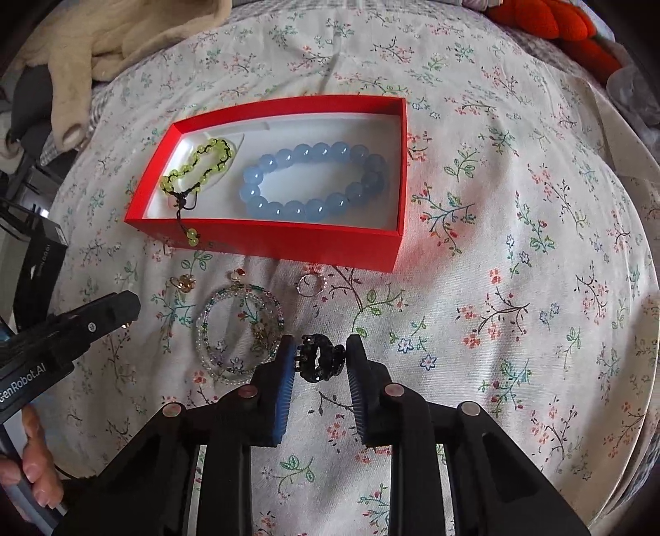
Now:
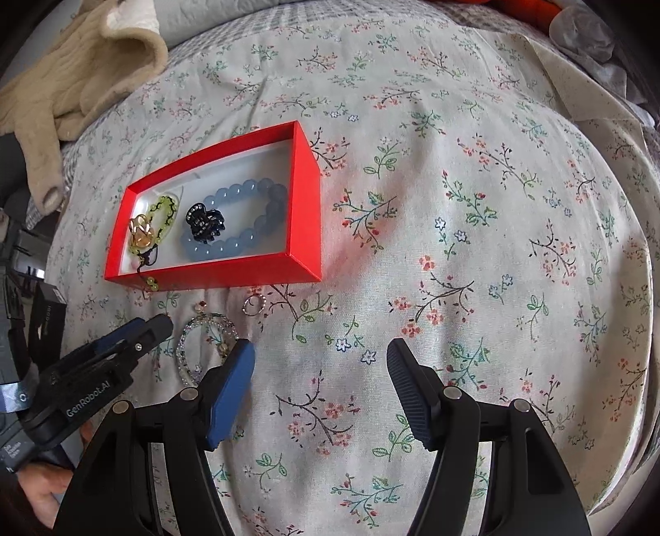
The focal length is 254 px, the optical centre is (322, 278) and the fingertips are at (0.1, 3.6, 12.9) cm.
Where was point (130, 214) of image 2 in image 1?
[169, 153]
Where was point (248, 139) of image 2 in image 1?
[342, 101]
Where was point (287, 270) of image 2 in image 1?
[371, 252]
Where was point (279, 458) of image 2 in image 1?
[308, 462]
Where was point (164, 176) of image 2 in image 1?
[222, 119]
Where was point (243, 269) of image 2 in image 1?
[325, 238]
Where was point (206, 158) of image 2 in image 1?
[282, 109]
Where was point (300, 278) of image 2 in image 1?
[373, 264]
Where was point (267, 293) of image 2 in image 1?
[327, 274]
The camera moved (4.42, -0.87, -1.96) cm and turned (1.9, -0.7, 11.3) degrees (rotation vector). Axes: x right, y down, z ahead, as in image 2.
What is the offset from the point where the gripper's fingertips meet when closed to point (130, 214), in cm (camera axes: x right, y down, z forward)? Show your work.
Match in image 1: (169, 153)
Lens distortion: too large to triangulate
Depth ≈ 18.3 cm
Right of the camera ≈ -18.2 cm
Down from the camera ≈ -6.1 cm
Offset = (right, down, depth) - fingertips = (-18.2, -6.1, 18.3) - (0.1, 3.6, 12.9) = (-18.3, -9.7, 5.4) cm
Between the fingers? no
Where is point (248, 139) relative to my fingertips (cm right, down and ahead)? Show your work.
Match in image 1: (342, 101)
Lens distortion: too large to triangulate
Depth ≈ 14.9 cm
Right of the camera ≈ -5.1 cm
Down from the camera ≈ -9.5 cm
Offset = (right, down, depth) - fingertips = (-5.1, -9.5, 14.9) - (0.1, 3.6, 12.9) = (-5.2, -13.1, 2.0) cm
Between the fingers? no
